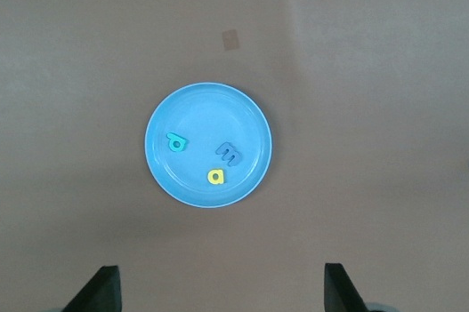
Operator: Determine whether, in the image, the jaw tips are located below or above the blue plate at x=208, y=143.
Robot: The jaw tips appear below the blue plate at x=208, y=143 in the image.
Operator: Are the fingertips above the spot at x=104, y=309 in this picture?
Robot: Yes.
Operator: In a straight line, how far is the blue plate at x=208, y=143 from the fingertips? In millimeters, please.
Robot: Distance is 402 millimeters.
